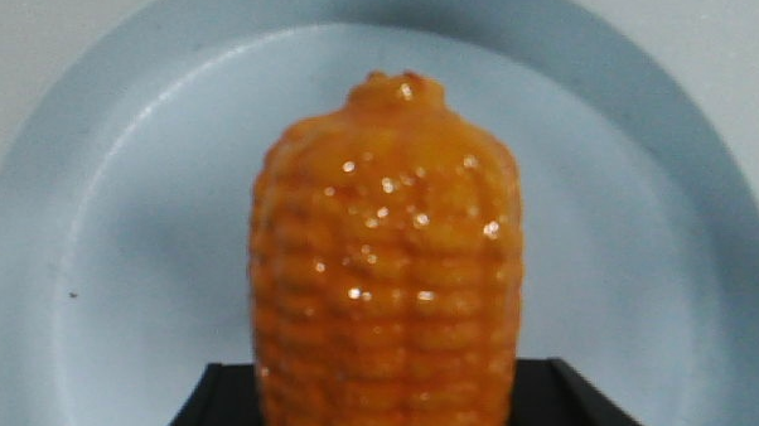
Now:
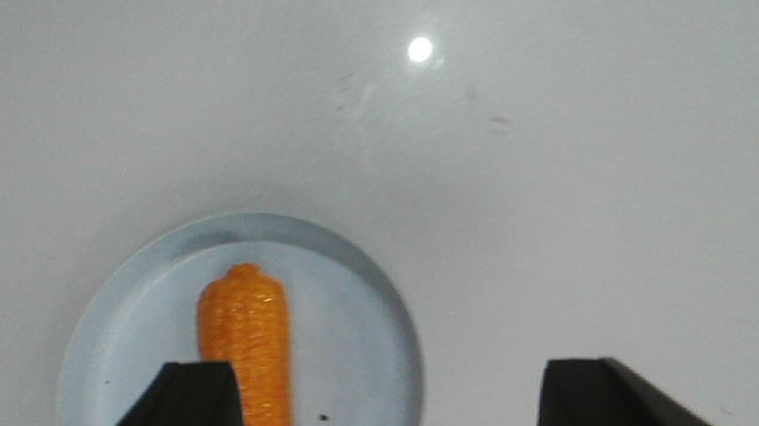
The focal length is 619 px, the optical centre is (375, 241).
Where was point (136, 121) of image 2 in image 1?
out of view
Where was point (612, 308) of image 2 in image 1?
out of view
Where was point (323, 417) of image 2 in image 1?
hidden
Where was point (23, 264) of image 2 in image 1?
out of view
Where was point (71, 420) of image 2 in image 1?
out of view
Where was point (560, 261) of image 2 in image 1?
out of view
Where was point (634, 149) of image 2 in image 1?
out of view
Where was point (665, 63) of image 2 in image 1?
out of view
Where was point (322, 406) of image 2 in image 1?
hidden
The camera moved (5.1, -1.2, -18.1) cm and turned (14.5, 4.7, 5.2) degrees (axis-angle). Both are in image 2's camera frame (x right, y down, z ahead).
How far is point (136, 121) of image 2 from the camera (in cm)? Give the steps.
In image 1: out of view, so can't triangulate
Depth by eye ≈ 35.0 cm
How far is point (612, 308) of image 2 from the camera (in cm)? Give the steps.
In image 1: out of view, so can't triangulate
Depth by eye ≈ 33.8 cm
